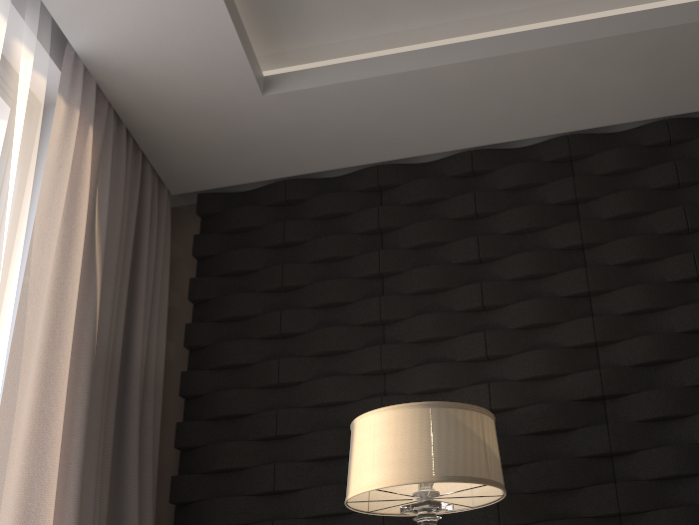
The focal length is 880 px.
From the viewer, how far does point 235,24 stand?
298 centimetres

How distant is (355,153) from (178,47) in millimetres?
858

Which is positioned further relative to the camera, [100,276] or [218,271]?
[218,271]

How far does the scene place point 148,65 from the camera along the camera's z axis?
3150 mm

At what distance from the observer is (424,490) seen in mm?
2531

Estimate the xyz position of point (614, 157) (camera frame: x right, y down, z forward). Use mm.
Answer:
(1039, -415, 3341)

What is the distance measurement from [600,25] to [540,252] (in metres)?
0.86

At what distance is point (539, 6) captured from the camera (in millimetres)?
3067

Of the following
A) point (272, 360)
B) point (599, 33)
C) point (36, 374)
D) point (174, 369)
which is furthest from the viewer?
point (174, 369)

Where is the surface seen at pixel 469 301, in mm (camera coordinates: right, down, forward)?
(449, 149, 3288)

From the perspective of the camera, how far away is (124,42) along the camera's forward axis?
120 inches

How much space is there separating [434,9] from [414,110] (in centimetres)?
41

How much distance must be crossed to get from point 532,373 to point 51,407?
1542mm

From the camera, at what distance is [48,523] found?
2.59 meters

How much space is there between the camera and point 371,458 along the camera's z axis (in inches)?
96.4

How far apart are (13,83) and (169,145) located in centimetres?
90

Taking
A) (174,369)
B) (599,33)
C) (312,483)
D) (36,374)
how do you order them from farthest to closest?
(174,369) > (312,483) > (599,33) > (36,374)

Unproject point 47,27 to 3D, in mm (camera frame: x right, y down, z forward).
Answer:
(-954, -755, 2989)

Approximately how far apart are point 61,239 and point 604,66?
1929 millimetres

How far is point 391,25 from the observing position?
3187 millimetres

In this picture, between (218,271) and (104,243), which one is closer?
(104,243)

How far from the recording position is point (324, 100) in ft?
10.8
